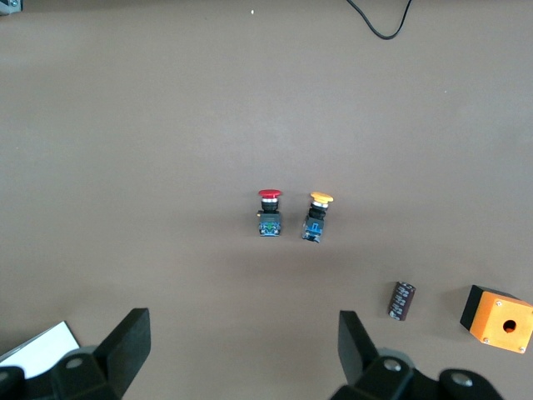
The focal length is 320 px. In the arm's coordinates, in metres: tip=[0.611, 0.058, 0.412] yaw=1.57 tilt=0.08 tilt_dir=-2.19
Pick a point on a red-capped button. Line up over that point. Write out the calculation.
Red-capped button: pixel (267, 193)
Spot straight below the gripper: (274, 220)
Error right in the picture ~ -0.011 m
Error up in the picture ~ 0.044 m
Picture right, in the arm's axes = (cos(yaw), sin(yaw)) = (cos(1.57), sin(1.57)) = (0.001, 1.000)
Picture up, in the arm's axes = (-sin(yaw), cos(yaw)) = (-1.000, 0.001)
Move = error right * picture right + error up * picture up = -0.011 * (0.001, 1.000) + 0.044 * (-1.000, 0.001) = (-0.044, -0.011) m
New position = tip + move = (0.611, 0.058) + (-0.044, -0.011) = (0.567, 0.047) m
Length of the move = sqrt((-0.044)**2 + (-0.011)**2) = 0.045 m
Lined up before moving (within 0.02 m)? 0.045 >= 0.02, so no
